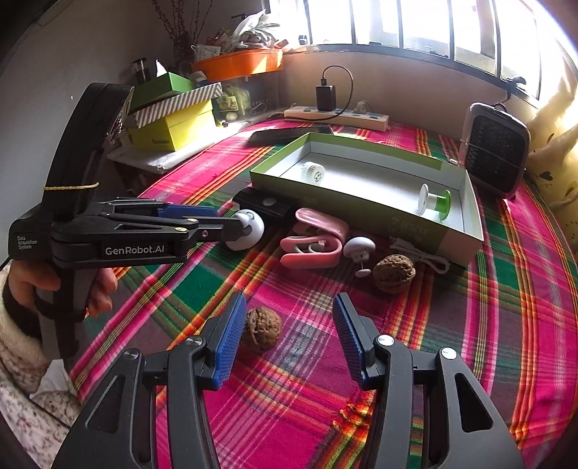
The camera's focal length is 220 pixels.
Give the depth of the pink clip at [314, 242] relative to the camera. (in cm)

17.9 centimeters

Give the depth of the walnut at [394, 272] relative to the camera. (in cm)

13.9 centimeters

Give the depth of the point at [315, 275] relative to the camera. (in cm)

17.4 centimeters

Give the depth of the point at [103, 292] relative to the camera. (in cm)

11.0 centimeters

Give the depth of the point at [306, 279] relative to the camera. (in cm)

17.3 centimeters

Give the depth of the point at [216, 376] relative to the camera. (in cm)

6.4 centimeters

